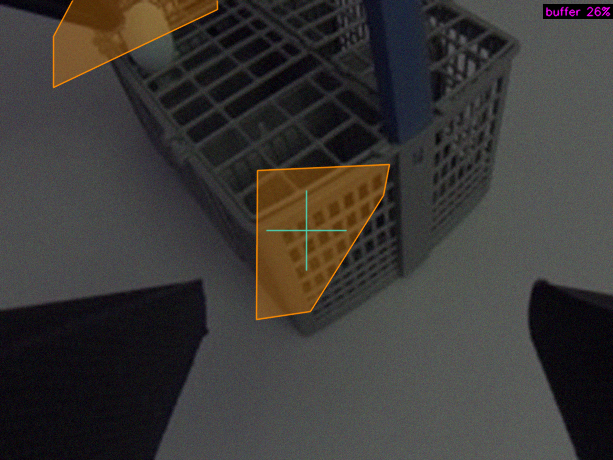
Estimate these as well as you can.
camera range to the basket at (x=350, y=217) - 23.4 cm.
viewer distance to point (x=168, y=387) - 9.5 cm.
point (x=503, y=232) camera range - 31.5 cm.
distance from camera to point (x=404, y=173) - 22.8 cm.
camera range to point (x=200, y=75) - 25.7 cm.
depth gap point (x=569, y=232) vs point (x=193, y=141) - 6.5 cm.
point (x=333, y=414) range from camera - 27.7 cm.
